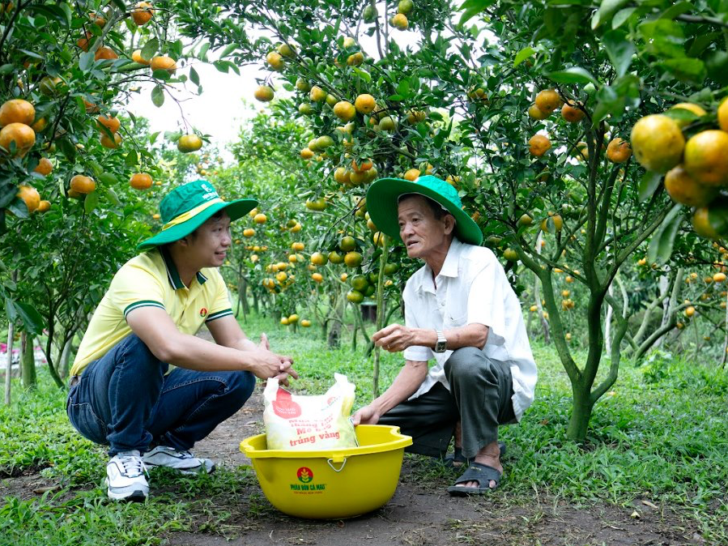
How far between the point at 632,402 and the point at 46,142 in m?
3.66

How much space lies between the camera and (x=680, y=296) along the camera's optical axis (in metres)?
8.12

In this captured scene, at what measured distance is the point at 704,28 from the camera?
1908mm

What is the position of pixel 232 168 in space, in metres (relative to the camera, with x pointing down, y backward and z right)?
(-1.63, -12.06, -2.05)

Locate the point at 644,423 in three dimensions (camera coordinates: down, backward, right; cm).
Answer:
(74, -376, 138)

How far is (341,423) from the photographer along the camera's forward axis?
8.60 feet

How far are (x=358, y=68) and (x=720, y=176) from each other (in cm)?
242

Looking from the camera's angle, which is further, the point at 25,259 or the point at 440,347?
the point at 25,259

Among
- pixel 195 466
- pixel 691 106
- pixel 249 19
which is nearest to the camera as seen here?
pixel 691 106

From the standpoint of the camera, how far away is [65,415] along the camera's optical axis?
4562 mm

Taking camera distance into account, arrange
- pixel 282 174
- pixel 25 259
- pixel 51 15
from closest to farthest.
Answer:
pixel 51 15 < pixel 25 259 < pixel 282 174

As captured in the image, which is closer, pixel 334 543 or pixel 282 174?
pixel 334 543

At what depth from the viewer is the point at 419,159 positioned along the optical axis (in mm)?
3281

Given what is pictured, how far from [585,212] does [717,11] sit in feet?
7.87

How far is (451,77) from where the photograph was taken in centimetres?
320

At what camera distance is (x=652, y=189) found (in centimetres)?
135

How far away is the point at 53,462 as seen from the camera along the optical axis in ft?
10.9

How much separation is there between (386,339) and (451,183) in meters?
1.02

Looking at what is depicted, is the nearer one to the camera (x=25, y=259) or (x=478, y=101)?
(x=478, y=101)

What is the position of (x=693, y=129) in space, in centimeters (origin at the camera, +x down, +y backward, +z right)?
(-24, -125, 54)

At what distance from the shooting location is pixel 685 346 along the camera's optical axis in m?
10.2

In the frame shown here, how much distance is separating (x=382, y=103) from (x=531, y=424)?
5.69 ft

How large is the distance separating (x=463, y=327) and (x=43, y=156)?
158 centimetres
